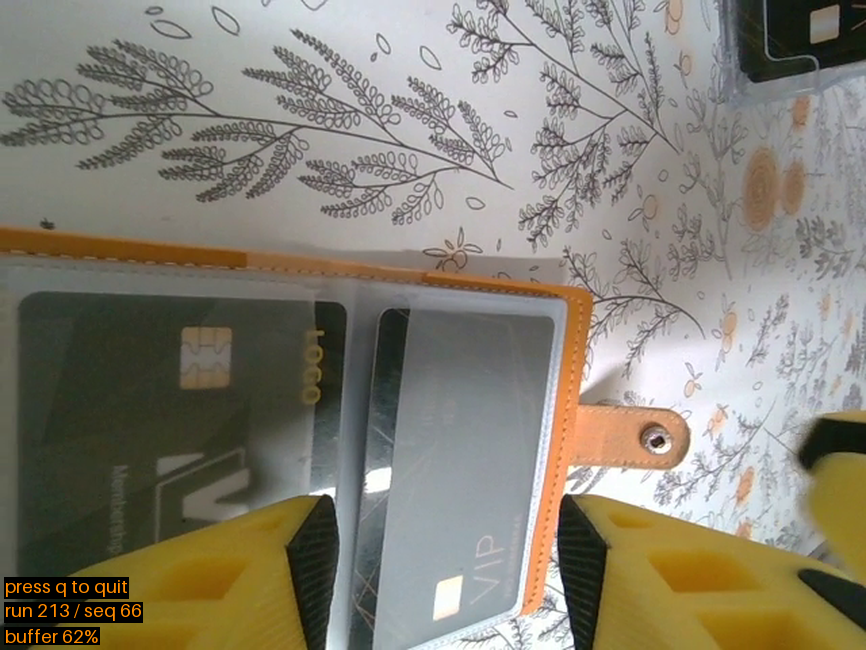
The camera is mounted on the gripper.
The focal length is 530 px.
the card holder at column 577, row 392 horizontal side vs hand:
Right.
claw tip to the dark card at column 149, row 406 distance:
5.5 centimetres.
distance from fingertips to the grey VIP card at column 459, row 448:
3.9 centimetres.
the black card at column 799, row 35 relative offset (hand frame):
Right: 13.4 centimetres; up: 8.4 centimetres; forward: 15.6 centimetres.
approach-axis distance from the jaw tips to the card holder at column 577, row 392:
6.5 centimetres.
